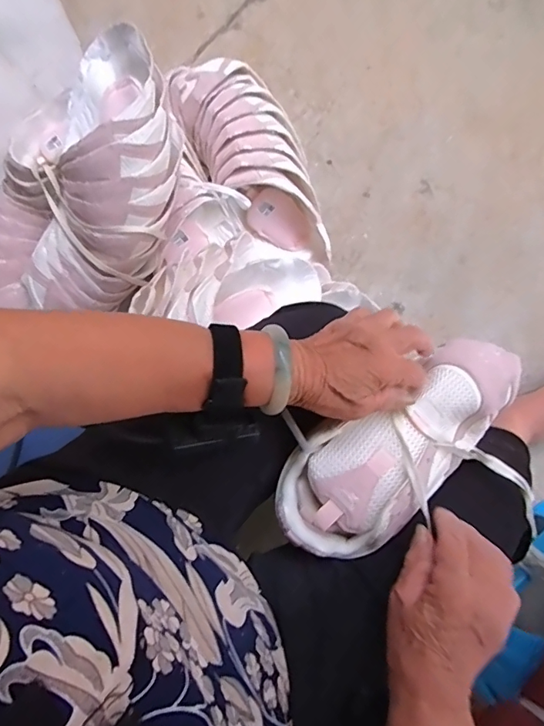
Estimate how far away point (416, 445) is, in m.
0.380
